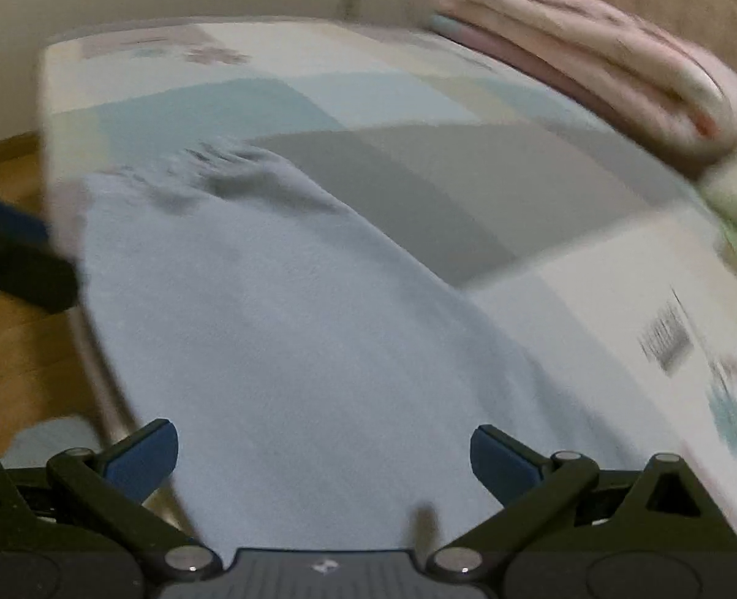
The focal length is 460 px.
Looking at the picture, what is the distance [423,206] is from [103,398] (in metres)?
0.28

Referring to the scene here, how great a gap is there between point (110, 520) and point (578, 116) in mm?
969

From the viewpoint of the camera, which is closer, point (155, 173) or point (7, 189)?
point (155, 173)

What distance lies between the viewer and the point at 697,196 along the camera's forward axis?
67.5cm

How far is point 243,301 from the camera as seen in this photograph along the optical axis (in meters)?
0.24

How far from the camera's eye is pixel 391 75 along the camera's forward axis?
0.66m

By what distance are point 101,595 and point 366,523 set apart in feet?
0.46

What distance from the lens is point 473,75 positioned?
31.73 inches

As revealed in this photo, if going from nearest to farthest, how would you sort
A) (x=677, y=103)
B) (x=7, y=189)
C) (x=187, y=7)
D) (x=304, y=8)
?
1. (x=677, y=103)
2. (x=7, y=189)
3. (x=187, y=7)
4. (x=304, y=8)

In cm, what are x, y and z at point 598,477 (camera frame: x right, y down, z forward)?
(4.9, 3.7, 8.2)

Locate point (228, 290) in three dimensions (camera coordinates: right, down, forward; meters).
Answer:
(-0.076, -0.005, 0.241)

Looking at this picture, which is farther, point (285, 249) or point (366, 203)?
point (366, 203)

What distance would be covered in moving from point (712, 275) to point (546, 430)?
42.0cm

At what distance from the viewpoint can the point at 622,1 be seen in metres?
1.85

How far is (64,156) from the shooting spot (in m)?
0.33

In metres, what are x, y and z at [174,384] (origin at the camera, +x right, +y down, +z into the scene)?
(-0.089, 0.038, 0.193)

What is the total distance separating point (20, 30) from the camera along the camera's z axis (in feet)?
3.02

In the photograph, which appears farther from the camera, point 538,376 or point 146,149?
point 146,149

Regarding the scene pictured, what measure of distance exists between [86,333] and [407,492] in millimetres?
180

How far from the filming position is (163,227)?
0.26 meters

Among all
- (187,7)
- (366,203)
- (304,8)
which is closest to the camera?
(366,203)

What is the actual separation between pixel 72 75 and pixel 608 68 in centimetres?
104.3

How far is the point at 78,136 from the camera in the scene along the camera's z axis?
0.36m
